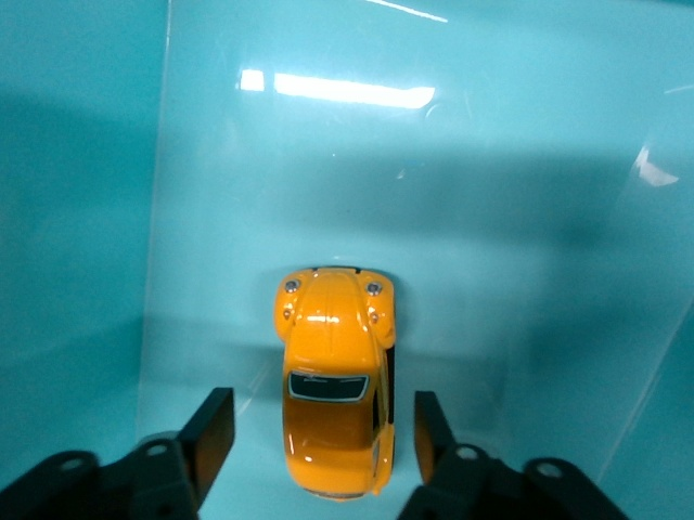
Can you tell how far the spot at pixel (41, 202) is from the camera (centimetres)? 12.6
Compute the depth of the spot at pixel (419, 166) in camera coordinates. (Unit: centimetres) 16.3
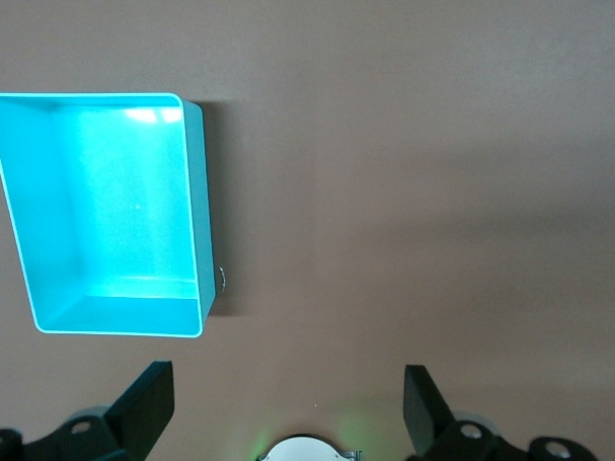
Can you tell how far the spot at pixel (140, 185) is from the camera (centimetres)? 59.6
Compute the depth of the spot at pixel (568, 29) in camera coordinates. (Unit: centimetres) 51.2
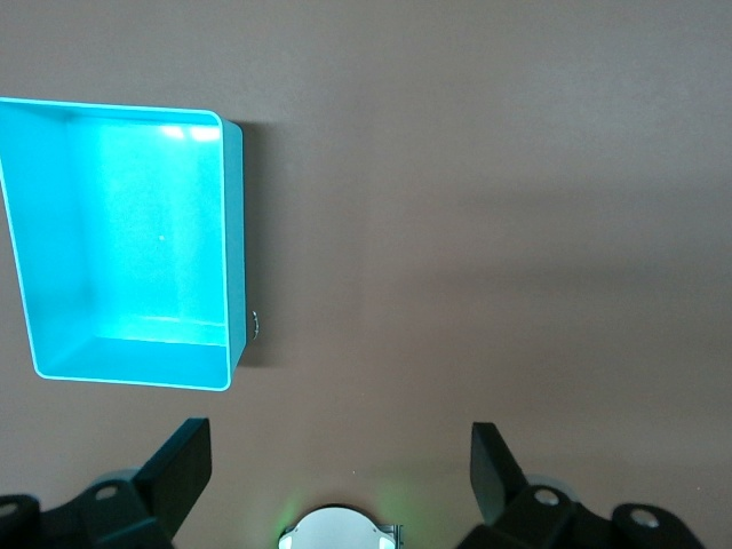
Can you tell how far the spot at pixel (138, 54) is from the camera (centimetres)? 52.7
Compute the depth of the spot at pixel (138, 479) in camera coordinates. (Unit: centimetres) 11.6
